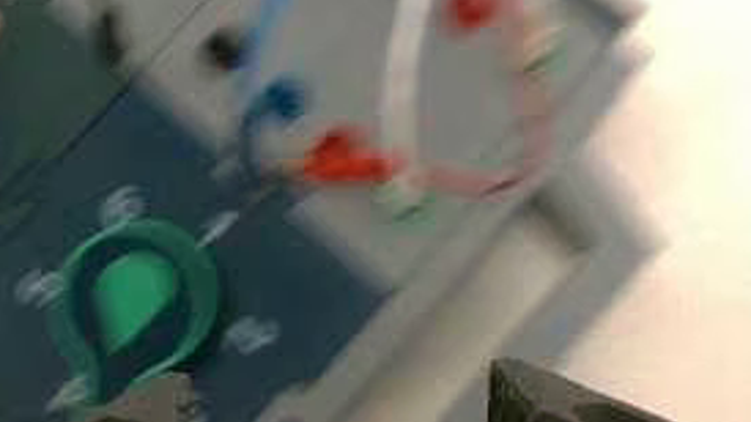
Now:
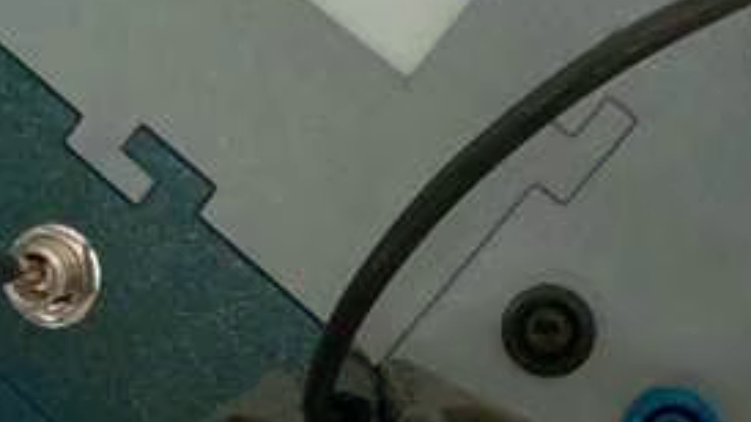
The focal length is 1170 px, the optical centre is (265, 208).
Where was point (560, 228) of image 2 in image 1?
[233, 5]
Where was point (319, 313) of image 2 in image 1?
[111, 46]
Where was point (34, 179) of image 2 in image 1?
out of view
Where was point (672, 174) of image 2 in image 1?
out of view
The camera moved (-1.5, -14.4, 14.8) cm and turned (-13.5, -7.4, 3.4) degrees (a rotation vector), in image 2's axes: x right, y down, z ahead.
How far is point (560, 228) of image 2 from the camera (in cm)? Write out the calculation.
Match in image 1: (233, 5)
Lens distortion: small
Corrected for the turn = (233, 5) rotated by (13.5, 7.4, -3.4) degrees = (367, -301)
Shift in y = -301 - 228 = -529 px
Pixels from centre = -301 - 208 = -509 px
Depth = (focal length × move down - pixels from centre × move ahead) / shift = (1170 × (-14.4) - (-509) × 14.8) / (-529) = (-16848 - (-7533.2)) / (-529) = -9314.8 / (-529) = 17.6 cm
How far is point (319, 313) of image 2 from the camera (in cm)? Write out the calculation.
Match in image 1: (111, 46)
Lens distortion: small
Corrected for the turn = (111, 46) rotated by (13.5, 7.4, -3.4) degrees = (240, -242)
Shift in y = -242 - 313 = -555 px
Pixels from centre = -242 - 208 = -450 px
Depth = (focal length × move down - pixels from centre × move ahead) / shift = (1170 × (-14.4) - (-450) × 14.8) / (-555) = (-16848 - (-6660)) / (-555) = -10188 / (-555) = 18.4 cm
